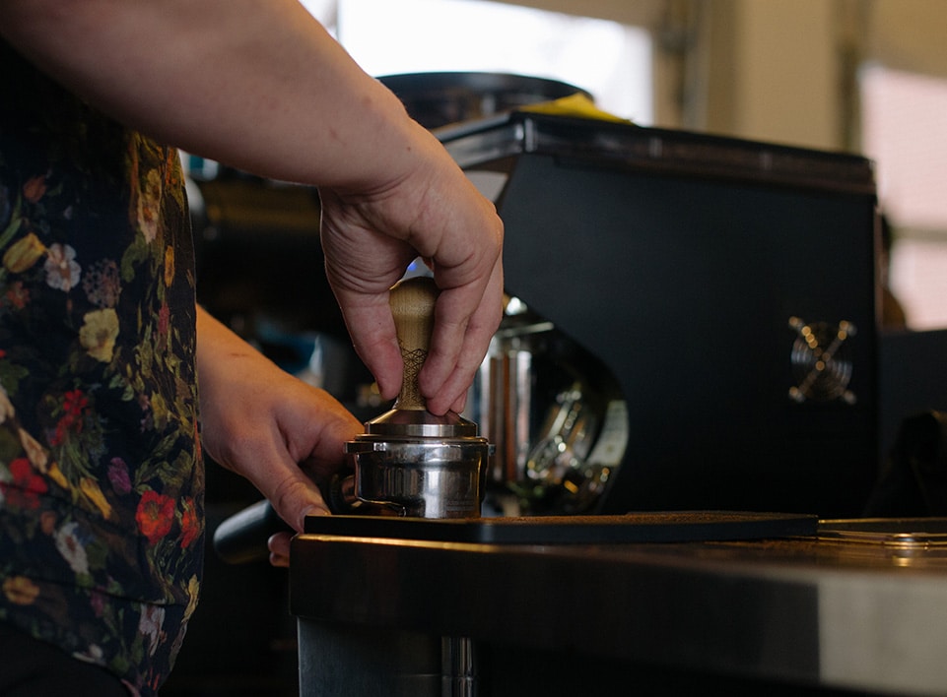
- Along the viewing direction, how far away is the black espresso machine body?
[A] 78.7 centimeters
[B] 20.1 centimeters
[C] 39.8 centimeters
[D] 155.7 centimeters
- [D]
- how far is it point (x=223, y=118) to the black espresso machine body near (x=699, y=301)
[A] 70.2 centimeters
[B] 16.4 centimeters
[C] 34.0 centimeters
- [A]
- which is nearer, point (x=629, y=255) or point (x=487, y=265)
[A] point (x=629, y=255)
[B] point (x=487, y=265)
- [B]
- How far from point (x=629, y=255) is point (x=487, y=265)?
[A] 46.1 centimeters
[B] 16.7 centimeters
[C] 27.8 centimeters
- [A]
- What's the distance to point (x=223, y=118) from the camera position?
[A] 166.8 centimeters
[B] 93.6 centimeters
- [B]
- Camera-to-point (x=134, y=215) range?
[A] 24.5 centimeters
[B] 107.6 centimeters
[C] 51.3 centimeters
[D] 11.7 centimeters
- [B]
